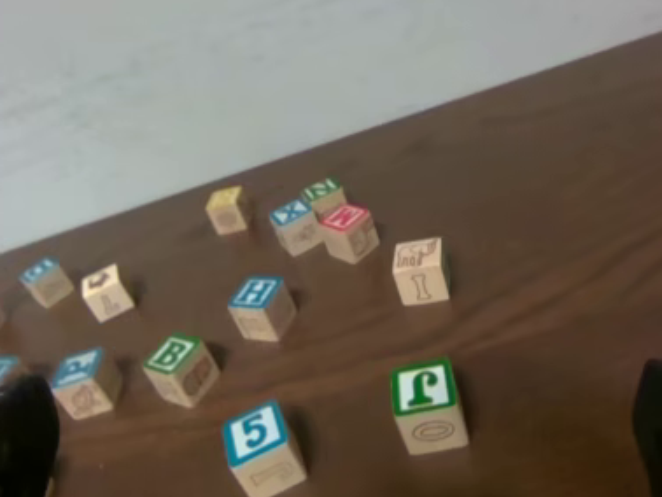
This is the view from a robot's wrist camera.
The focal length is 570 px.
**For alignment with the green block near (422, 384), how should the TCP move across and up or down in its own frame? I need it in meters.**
right: 0.041; down: 0.116

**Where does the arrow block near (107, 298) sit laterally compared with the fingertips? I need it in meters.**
left: 0.182

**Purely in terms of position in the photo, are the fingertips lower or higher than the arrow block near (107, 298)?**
lower

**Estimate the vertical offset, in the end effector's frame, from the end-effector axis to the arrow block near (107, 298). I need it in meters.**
down: 0.176

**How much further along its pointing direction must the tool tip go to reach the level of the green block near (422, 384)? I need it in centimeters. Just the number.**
14.2

